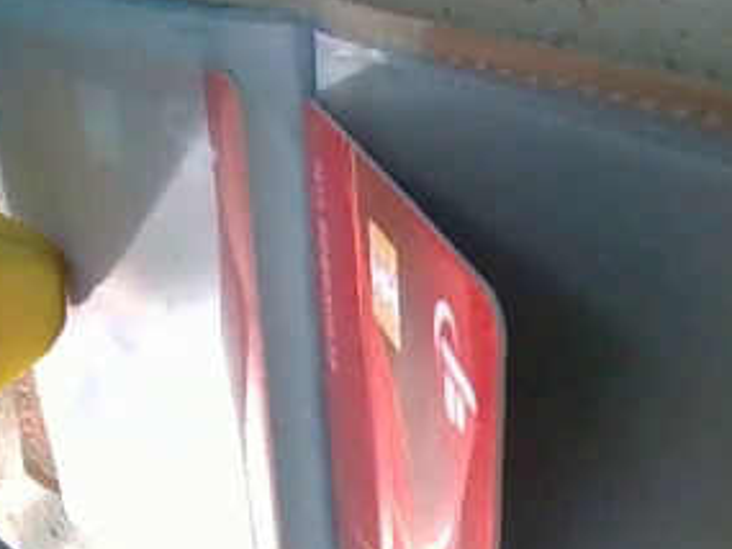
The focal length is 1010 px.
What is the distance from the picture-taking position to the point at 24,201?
6.22 inches

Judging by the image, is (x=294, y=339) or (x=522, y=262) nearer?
(x=522, y=262)

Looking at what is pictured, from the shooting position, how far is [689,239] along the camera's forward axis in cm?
8.7

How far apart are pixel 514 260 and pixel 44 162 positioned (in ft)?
0.258

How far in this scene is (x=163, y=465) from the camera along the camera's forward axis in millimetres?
158

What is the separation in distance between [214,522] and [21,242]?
0.163 feet

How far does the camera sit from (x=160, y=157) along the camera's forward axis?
13.0 cm

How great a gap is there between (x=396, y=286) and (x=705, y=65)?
0.120 ft

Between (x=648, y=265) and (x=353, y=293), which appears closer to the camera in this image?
(x=648, y=265)

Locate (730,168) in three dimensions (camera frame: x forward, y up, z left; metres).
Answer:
(0.083, 0.009, -0.031)

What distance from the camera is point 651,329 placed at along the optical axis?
9.4 centimetres

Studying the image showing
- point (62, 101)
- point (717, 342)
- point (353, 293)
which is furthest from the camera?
point (62, 101)

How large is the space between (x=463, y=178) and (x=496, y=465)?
0.106 ft

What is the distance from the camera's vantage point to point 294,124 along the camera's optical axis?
0.117 m

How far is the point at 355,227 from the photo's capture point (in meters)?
0.111

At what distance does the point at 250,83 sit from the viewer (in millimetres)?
116

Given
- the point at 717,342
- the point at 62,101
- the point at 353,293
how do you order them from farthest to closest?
the point at 62,101
the point at 353,293
the point at 717,342

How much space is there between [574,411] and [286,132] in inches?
1.79

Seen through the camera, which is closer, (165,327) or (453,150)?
(453,150)

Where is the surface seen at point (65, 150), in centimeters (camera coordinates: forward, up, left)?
(14.5, 1.7, 4.1)

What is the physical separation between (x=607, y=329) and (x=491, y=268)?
0.56 inches

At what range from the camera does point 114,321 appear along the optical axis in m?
0.152

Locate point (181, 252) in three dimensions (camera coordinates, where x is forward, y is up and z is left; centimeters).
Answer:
(13.4, 0.3, 2.4)
